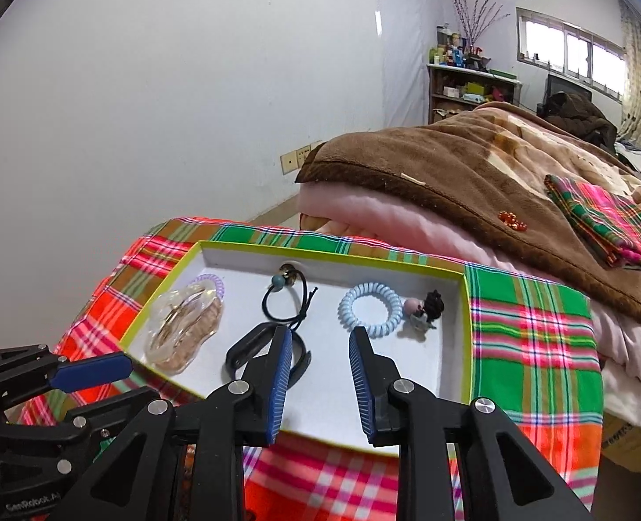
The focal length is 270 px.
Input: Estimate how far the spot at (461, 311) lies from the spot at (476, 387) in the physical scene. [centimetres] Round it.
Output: Around 6cm.
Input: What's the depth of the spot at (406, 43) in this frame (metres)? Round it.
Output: Around 1.31m.
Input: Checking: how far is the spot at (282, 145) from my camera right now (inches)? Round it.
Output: Around 43in.
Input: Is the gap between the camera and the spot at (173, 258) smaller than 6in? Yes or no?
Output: No.
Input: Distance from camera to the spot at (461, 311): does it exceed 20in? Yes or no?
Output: No.
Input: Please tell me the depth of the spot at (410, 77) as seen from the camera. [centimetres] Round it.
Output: Around 150cm.
